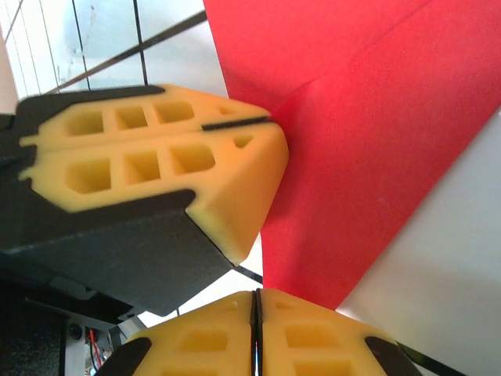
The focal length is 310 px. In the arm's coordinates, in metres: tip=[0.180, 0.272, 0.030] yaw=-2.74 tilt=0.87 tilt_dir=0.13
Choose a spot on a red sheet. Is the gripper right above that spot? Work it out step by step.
Red sheet: pixel (376, 129)
Where the gripper would land: (299, 282)
Offset right in the picture ≈ 0.023 m
Offset up in the picture ≈ 0.052 m
Picture right, in the arm's axes = (cos(yaw), sin(yaw)) = (cos(-2.74), sin(-2.74)) = (-0.920, -0.391)
Picture up, in the arm's axes = (-sin(yaw), cos(yaw)) = (0.391, -0.920)
Move = offset right × picture right + offset up × picture up = 0.023 × (-0.920, -0.391) + 0.052 × (0.391, -0.920) = (-0.001, -0.057) m
Goal = tip + move = (0.180, 0.272) + (-0.001, -0.057) = (0.179, 0.215) m
Length of the move = √((-0.001)² + (-0.057)²) = 0.057 m
Lined up (within 0.02 m)? 0.057 ≥ 0.02, so no
